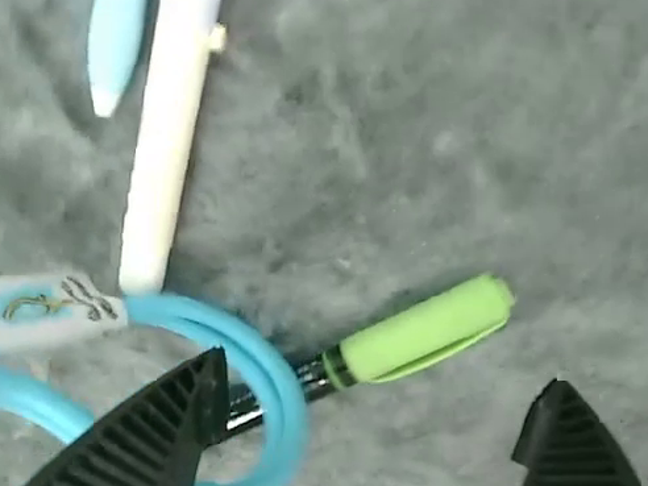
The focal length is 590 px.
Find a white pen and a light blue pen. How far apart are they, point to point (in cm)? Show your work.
White pen: pixel (171, 132), depth ≈ 13.7 cm
Light blue pen: pixel (120, 27), depth ≈ 13.2 cm
Difference in the image plane ≈ 2.4 cm
Depth difference = 13.7 − 13.2 = 0.5 cm
Straight-line distance = √(difference in the image plane² + depth difference²) = √(2.4² + 0.5²) = 2.5 cm
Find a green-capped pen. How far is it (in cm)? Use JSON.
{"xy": [420, 335], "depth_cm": 14.4}
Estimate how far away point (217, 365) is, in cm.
12.5
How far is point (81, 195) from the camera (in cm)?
14.7
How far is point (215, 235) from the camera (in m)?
0.148
